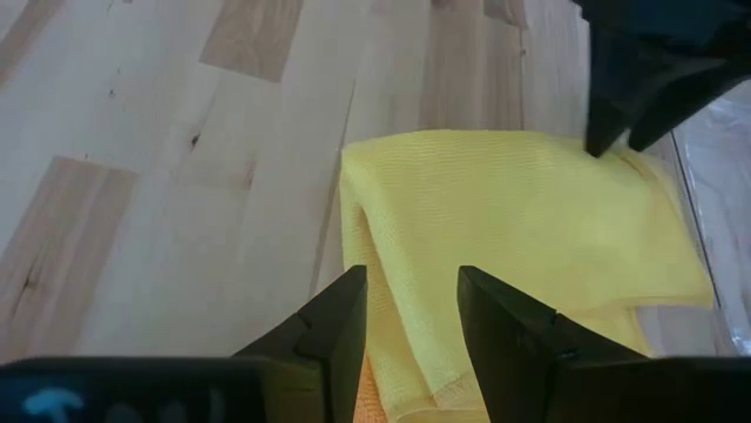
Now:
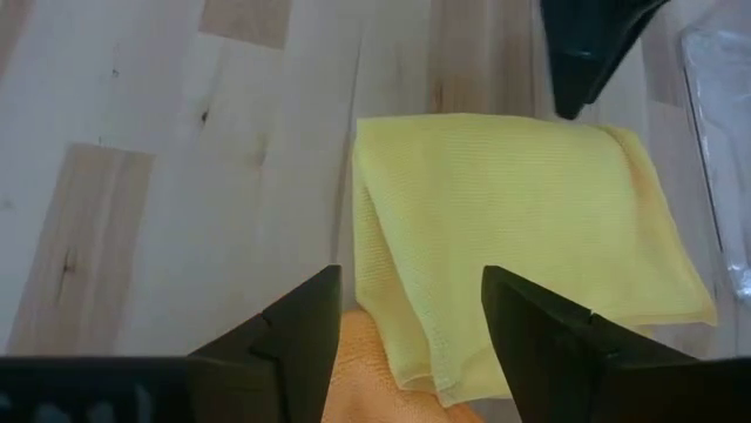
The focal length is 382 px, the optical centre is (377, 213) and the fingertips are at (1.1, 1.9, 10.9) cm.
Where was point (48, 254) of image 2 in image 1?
[11, 269]
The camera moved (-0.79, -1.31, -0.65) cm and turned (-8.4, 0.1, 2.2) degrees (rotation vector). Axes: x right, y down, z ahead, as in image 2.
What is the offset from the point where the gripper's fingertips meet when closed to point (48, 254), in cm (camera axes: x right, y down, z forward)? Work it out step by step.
Match in image 1: (11, 269)
Lens distortion: small
With the camera's turn undone = (11, 269) rotated by (8.4, -0.1, -2.2) degrees = (16, 226)
Shift in x = 16 − 48 = -32 px
Pixels from centre = 16 − 377 = -361 px
Depth = (focal length × move right − pixels from centre × move ahead) ÷ shift = (382 × (-0.79) − (-361) × (-0.65)) ÷ (-32) = (-301.78 − 234.65) ÷ (-32) = -536.43 ÷ (-32) = 16.8 cm
Right of the camera ≈ -14.7 cm
Down from the camera ≈ 1.8 cm
From the fingertips = (right, down, depth) − fingertips = (-14.7, 1.8, 16.8) − (1.1, 1.9, 10.9) = (-15.8, -0.1, 5.9) cm
Would the fingertips close on that exact spot? no
